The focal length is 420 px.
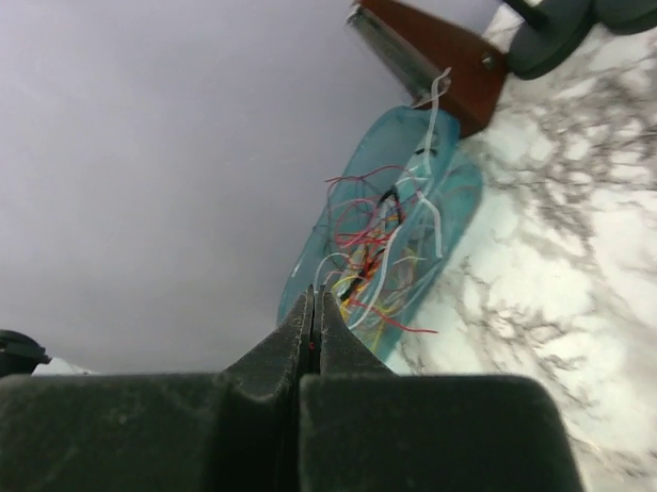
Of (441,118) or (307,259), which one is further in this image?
(307,259)

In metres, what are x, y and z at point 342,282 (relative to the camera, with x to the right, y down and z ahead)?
(0.021, 0.054, 0.621)

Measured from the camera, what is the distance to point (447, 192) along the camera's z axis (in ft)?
1.490

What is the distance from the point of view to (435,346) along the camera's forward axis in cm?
43.4

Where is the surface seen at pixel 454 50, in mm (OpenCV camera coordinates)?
(148, -229, 485)

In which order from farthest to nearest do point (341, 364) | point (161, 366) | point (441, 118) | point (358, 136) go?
point (161, 366) → point (358, 136) → point (441, 118) → point (341, 364)

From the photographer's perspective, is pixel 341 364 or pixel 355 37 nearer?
pixel 341 364

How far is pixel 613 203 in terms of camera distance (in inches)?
12.57

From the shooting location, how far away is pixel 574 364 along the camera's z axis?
0.976 ft

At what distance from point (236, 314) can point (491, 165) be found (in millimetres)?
484

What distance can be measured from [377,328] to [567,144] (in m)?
0.283

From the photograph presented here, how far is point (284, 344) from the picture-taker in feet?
0.317

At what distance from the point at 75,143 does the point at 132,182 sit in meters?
0.088

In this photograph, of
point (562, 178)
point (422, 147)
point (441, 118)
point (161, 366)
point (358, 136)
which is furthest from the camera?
point (161, 366)

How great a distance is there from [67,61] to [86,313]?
0.375 m

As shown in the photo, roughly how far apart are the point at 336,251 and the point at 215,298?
0.744ft

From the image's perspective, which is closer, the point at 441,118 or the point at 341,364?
the point at 341,364

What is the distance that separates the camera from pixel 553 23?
1.453 feet

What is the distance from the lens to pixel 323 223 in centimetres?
64.4

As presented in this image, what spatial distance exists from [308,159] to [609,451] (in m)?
0.521

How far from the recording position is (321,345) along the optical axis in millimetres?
96

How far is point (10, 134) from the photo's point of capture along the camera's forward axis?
1.819 feet

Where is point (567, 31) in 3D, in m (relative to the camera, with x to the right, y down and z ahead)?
(0.244, -0.219, 0.420)
